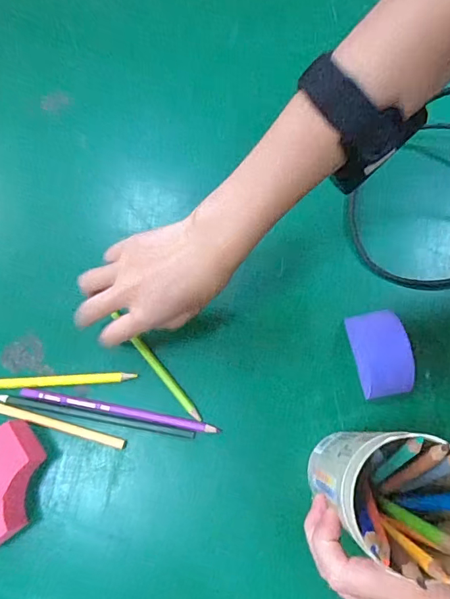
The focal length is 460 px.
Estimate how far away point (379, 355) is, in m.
0.372
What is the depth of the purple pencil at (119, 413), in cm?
38.4
